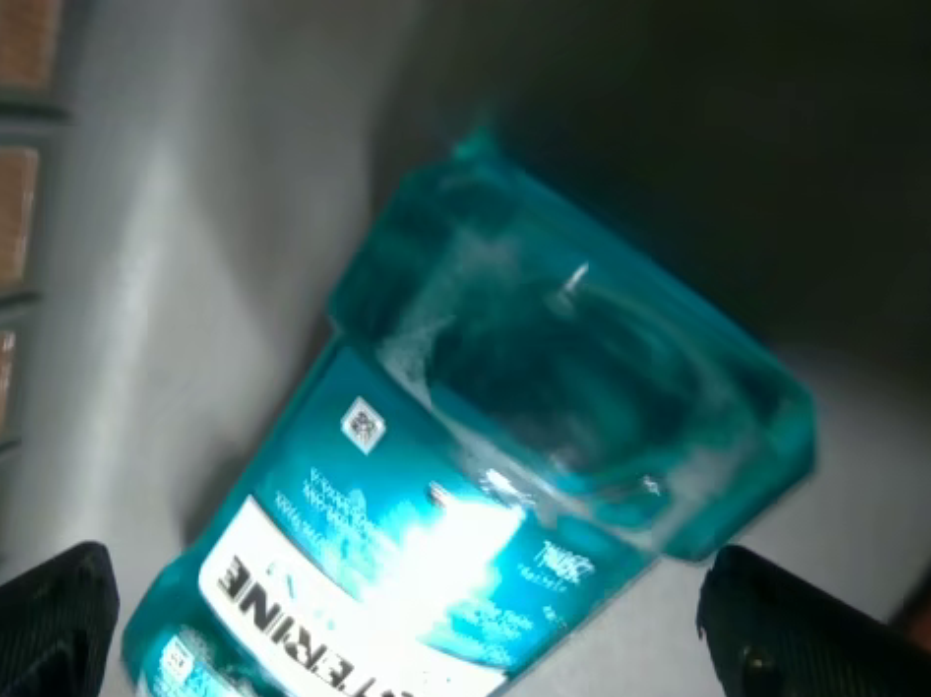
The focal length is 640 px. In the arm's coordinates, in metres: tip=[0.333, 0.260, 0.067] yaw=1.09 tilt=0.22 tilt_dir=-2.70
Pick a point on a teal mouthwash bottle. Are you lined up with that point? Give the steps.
Teal mouthwash bottle: pixel (518, 532)
Where the gripper would land: (412, 527)
Offset right in the image ≈ 0.017 m
Offset up in the image ≈ 0.001 m
Image right, in the arm's axes = (cos(yaw), sin(yaw)) = (cos(1.09), sin(1.09)) = (0.462, 0.887)
Image up, in the arm's axes = (-sin(yaw), cos(yaw)) = (-0.887, 0.462)
Move = offset right × image right + offset up × image up = 0.017 × (0.462, 0.887) + 0.001 × (-0.887, 0.462) = (0.007, 0.016) m
Goal = tip + move = (0.333, 0.260) + (0.007, 0.016) = (0.340, 0.276) m
Distance to move = √(0.007² + 0.016²) = 0.017 m
Lined up (within 0.02 m)? 0.017 < 0.02, so yes
